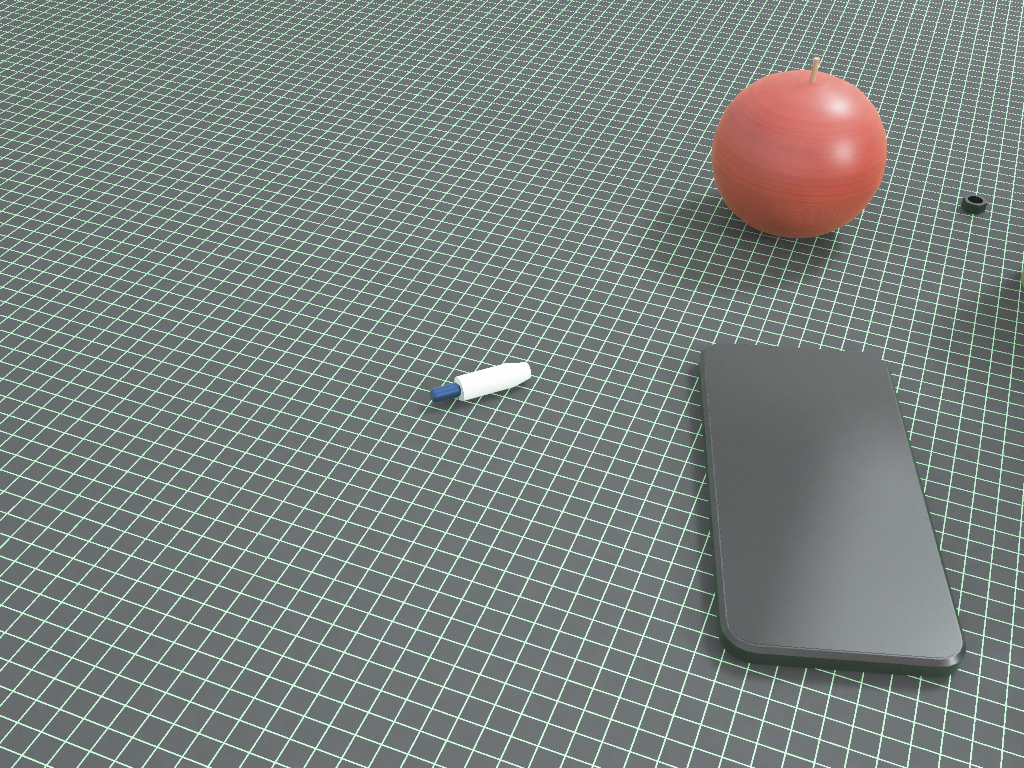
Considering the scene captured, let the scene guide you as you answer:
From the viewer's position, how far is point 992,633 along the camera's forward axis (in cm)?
36.5

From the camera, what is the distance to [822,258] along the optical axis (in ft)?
1.727

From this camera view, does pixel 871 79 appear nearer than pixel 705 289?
No

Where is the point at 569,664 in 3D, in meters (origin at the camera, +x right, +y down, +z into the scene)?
(0.017, 0.083, 0.352)

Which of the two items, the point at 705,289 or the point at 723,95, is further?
the point at 723,95

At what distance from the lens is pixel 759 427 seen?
424mm

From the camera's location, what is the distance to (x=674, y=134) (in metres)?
0.613

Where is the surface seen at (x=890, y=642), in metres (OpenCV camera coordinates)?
(0.111, 0.076, 0.351)

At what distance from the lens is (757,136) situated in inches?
19.63

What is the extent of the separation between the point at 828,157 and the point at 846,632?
218 millimetres

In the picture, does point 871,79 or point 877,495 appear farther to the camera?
point 871,79

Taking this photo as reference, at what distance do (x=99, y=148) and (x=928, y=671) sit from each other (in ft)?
1.470

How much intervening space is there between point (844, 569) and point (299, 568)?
0.562ft

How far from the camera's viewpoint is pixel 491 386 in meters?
0.442

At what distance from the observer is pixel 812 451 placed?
415 millimetres

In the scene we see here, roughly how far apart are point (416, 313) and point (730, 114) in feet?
0.531

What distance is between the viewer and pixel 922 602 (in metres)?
0.363
